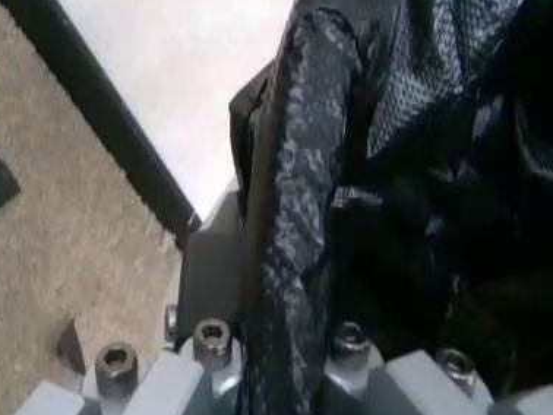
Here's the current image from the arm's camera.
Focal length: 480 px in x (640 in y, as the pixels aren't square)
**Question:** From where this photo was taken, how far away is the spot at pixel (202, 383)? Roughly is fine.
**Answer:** 80 mm, roughly.

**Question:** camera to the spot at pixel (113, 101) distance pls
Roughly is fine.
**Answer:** It's about 503 mm away.

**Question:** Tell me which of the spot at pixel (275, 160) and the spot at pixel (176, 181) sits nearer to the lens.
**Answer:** The spot at pixel (275, 160).

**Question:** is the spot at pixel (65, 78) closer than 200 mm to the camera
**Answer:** no

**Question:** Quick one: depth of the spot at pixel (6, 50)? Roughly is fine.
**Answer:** Depth: 431 mm.

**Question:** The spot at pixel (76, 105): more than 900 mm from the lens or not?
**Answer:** no

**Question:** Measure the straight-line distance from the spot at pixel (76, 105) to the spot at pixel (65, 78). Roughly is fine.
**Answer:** Around 28 mm.

